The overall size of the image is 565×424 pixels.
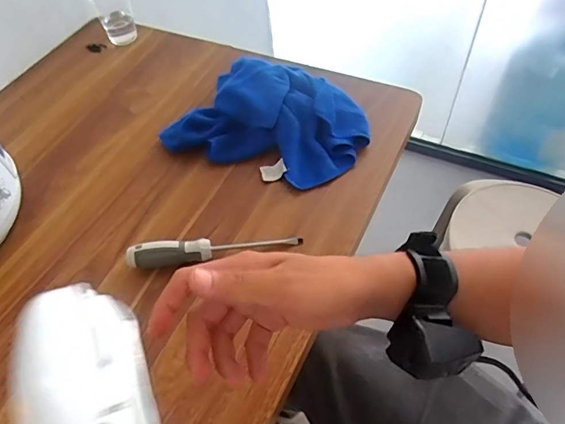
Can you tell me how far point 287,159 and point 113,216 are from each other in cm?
22.0

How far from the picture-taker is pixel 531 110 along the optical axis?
1.305 m

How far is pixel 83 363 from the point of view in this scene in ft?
0.591

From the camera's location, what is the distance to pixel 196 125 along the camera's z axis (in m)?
0.568

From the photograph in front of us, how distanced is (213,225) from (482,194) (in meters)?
0.579

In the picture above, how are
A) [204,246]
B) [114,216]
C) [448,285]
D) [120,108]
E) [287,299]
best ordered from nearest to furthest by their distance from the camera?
[287,299], [448,285], [204,246], [114,216], [120,108]

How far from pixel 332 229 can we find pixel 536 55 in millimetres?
1001

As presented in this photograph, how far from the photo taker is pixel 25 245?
51.5 centimetres

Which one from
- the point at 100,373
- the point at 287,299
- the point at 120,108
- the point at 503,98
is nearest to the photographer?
the point at 100,373

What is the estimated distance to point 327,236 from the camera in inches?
19.39

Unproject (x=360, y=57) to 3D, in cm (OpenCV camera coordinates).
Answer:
(28.0, -55.9, 162.9)

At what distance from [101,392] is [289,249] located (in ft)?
1.070

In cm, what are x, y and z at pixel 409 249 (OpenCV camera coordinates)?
(9.1, 2.7, 32.5)

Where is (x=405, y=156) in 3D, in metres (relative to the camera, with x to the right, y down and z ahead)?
(0.416, -0.189, 1.539)

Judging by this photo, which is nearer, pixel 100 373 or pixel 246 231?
pixel 100 373

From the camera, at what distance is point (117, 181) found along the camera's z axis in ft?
1.844

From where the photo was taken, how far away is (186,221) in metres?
0.517

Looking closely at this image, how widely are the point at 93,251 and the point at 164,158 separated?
15.2 centimetres

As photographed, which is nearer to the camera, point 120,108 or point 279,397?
point 279,397

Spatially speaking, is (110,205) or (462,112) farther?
(462,112)

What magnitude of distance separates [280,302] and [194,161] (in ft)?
1.136

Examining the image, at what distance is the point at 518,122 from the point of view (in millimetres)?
1349

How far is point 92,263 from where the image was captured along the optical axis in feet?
1.602
